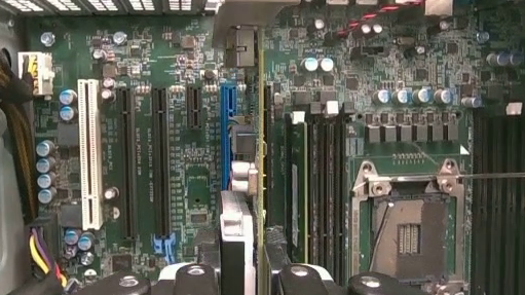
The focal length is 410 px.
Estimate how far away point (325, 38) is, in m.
0.245
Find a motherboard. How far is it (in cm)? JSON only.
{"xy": [369, 110], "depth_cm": 25.4}
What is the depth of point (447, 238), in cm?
26.1
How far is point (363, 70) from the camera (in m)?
0.252
